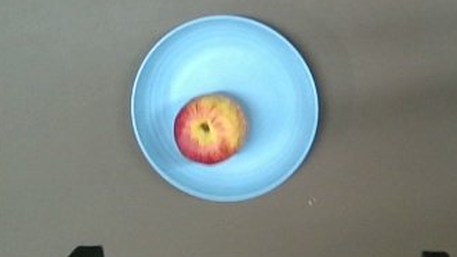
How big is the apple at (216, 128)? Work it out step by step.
Real span: about 7.2 cm
Edge pixels: (174, 128), (246, 128)
Span in the image = 246 - 174 = 72 px
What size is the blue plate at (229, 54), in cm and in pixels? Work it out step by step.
Real span: about 19.9 cm
Edge pixels: (131, 108), (318, 108)
Span in the image = 318 - 131 = 187 px
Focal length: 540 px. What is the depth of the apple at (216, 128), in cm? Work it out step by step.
Depth = focal length * real span / span in the image = 540 * 7.2 / 72 = 54.0 cm
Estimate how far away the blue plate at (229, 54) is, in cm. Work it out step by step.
Depth = focal length * real span / span in the image = 540 * 19.9 / 187 = 57.5 cm
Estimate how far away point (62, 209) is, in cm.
60.6
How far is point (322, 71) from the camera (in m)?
0.588
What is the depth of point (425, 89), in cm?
59.2
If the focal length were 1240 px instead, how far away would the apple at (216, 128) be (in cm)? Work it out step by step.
Depth = focal length * real span / span in the image = 1240 * 7.2 / 72 = 124.0 cm
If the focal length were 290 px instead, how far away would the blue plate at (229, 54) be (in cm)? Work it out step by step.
Depth = focal length * real span / span in the image = 290 * 19.9 / 187 = 30.9 cm
